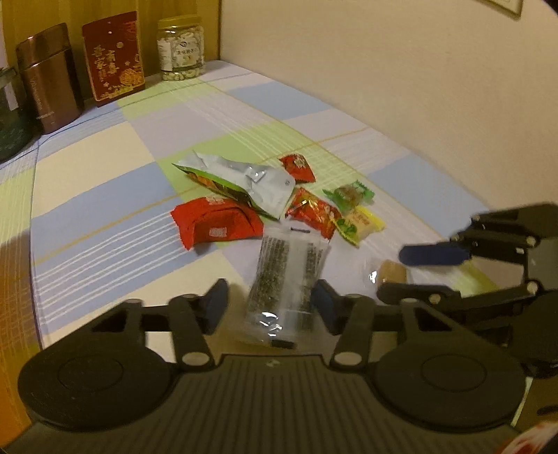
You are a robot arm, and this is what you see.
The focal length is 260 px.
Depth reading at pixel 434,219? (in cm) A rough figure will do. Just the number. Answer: 24
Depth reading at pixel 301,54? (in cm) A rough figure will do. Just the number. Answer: 40
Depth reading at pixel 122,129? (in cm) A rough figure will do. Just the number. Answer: 32
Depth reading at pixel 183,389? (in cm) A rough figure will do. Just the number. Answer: 5
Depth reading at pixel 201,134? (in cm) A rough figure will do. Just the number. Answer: 31
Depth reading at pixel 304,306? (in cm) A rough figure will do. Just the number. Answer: 14
